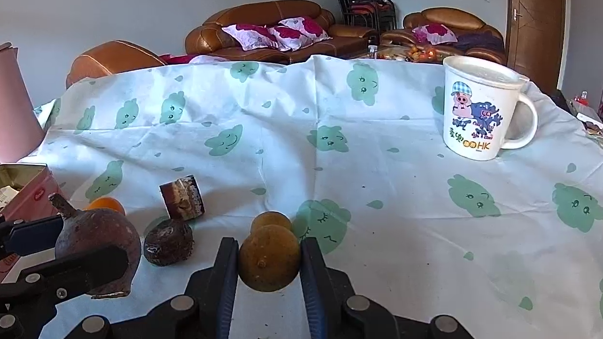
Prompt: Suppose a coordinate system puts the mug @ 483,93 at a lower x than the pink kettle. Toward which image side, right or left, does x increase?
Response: left

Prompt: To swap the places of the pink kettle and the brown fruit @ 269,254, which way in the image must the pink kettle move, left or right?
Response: right

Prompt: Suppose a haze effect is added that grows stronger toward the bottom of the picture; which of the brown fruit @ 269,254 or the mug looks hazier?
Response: the brown fruit

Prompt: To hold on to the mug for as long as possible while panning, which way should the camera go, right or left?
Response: right

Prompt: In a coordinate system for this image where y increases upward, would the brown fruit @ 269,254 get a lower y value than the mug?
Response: yes

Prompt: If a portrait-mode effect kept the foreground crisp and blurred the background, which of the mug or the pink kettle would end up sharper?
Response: the mug

